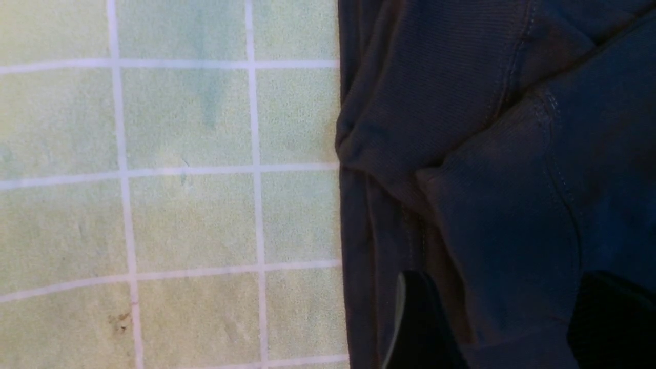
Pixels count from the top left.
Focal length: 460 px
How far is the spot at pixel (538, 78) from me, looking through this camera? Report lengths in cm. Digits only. 18.9
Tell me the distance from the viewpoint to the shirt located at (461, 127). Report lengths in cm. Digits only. 18.5
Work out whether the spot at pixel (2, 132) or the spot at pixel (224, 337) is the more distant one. spot at pixel (224, 337)
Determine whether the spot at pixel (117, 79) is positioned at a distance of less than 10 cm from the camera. Nope
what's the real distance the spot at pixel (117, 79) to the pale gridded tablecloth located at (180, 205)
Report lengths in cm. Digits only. 4.9
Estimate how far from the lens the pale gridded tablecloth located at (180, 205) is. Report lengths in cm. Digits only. 17.4
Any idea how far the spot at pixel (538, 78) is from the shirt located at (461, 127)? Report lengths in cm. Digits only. 3.8
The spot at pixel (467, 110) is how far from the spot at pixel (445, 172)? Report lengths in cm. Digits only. 2.8
